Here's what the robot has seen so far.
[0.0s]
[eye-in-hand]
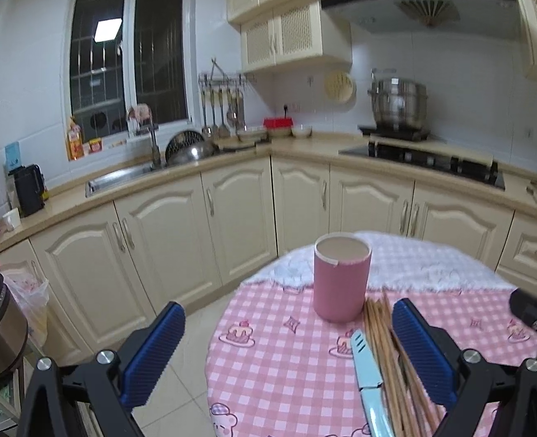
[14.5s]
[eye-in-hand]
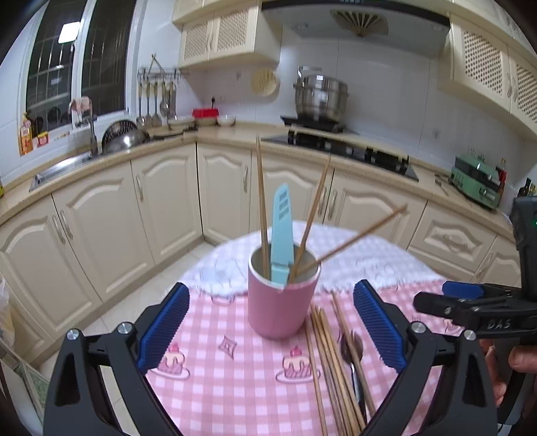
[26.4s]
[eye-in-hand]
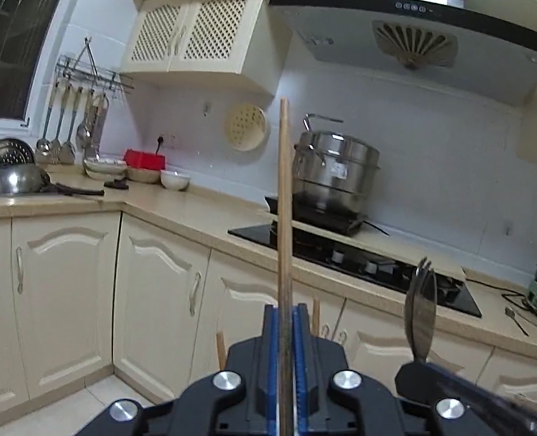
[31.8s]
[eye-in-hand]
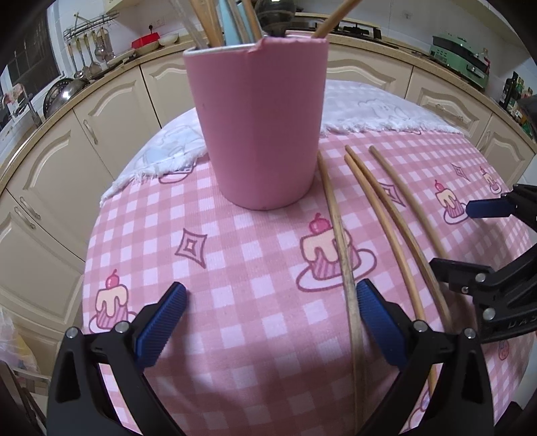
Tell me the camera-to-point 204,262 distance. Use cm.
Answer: About 12.7 cm.
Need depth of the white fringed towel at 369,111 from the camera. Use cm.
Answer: About 23.2 cm.
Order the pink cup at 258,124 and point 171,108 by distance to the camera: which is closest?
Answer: The pink cup at 258,124.
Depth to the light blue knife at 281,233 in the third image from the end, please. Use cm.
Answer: About 25.6 cm.
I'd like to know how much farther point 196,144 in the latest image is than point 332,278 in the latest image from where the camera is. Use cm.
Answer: About 7.6 cm.
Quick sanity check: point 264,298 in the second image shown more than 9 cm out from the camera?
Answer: Yes.
